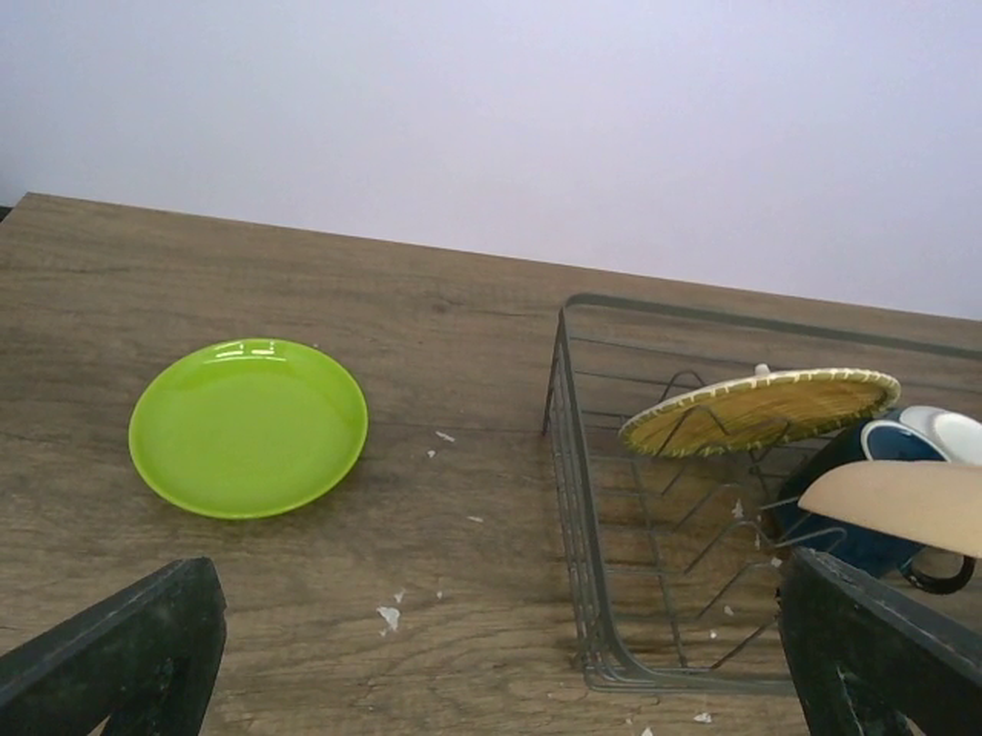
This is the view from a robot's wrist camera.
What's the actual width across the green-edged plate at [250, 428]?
Approximately 14.9 cm
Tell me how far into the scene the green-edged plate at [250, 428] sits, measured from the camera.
Approximately 41.5 cm
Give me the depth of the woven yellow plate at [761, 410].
Approximately 39.3 cm
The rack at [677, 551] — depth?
Approximately 42.8 cm
